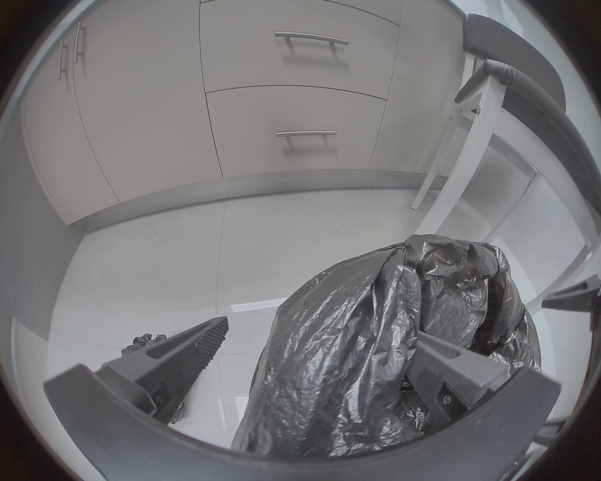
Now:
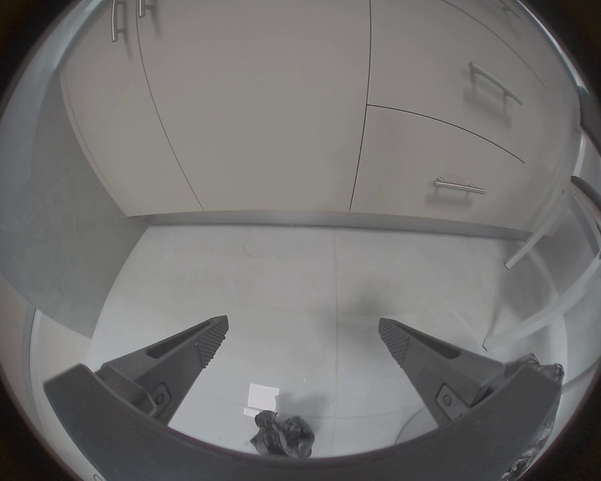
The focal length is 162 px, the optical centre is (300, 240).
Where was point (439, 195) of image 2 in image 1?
[294, 146]
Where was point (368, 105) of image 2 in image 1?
[206, 93]
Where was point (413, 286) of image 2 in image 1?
[293, 231]
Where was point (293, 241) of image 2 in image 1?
[191, 216]
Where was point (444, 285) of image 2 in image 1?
[329, 227]
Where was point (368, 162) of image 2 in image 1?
[220, 133]
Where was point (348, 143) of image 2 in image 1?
[200, 123]
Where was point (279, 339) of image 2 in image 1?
[172, 289]
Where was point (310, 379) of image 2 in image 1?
[195, 318]
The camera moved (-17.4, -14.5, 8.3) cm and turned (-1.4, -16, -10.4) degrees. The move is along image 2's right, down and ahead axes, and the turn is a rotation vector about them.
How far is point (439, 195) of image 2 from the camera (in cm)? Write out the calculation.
Same point in image 1: (294, 146)
Lens distortion: too large to triangulate
Depth by eye ≈ 28.8 cm
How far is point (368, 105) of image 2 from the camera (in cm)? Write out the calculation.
Same point in image 1: (206, 93)
Lens distortion: too large to triangulate
Depth by eye ≈ 19.0 cm
